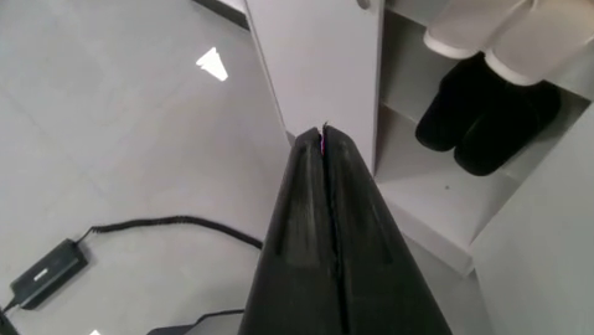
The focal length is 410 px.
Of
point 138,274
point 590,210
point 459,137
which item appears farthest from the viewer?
point 138,274

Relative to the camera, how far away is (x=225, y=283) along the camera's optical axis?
1105 millimetres

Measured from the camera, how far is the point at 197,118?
1.325 metres

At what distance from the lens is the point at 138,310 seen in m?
1.118

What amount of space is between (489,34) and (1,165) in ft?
5.136

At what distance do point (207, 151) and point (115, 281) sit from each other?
46.0 cm

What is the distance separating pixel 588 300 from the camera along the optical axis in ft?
1.566

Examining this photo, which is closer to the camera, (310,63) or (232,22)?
(310,63)

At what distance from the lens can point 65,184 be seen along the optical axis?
132.2 centimetres

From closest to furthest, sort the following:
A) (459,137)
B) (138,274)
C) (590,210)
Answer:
(590,210) < (459,137) < (138,274)

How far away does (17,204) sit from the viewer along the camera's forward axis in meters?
1.322

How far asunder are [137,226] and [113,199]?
0.133 metres

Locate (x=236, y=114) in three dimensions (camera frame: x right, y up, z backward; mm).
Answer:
(-197, 171, -1299)

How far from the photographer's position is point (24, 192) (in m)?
1.336

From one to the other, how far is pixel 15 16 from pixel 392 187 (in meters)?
1.762

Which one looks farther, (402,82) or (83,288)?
(83,288)

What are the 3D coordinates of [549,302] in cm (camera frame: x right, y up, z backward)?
(35.1, -18.7, -56.4)

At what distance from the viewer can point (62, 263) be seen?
1.168 metres

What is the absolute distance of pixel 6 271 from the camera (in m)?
1.230

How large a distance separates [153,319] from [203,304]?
148mm

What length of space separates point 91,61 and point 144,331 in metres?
1.019

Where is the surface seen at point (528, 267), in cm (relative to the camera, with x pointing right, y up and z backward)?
(35.0, -15.1, -61.4)
